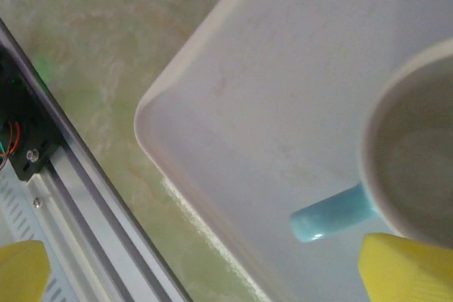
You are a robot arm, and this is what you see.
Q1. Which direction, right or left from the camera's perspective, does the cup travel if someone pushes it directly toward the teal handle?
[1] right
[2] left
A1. 2

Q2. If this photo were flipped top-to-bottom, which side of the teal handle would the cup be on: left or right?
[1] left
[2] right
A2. 2

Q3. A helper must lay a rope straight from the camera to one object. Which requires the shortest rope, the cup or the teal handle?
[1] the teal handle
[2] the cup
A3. 1

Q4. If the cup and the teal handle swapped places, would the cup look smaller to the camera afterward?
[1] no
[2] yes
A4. 1

